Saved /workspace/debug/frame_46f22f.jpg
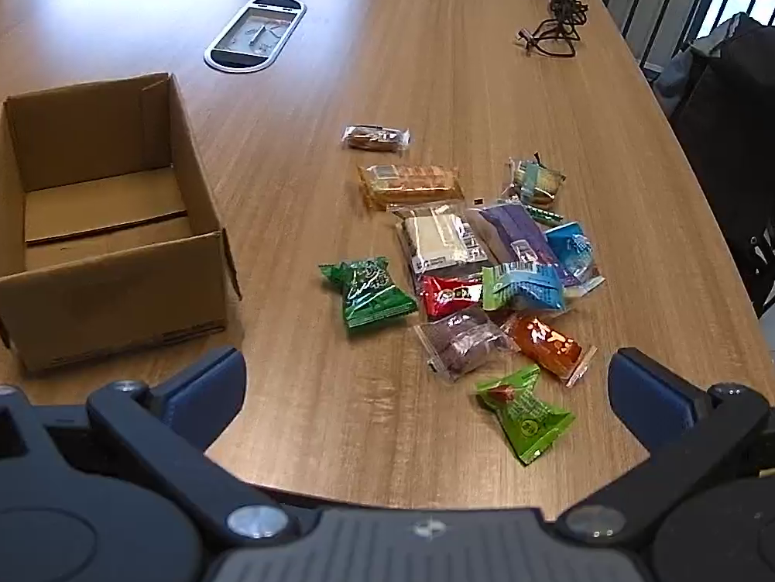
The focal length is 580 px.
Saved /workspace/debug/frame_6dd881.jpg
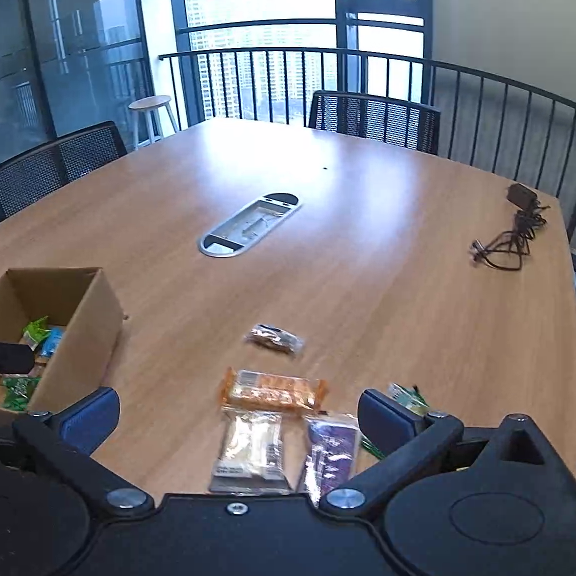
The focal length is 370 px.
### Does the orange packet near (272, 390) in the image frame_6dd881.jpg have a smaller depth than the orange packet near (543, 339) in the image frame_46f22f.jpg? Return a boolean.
True

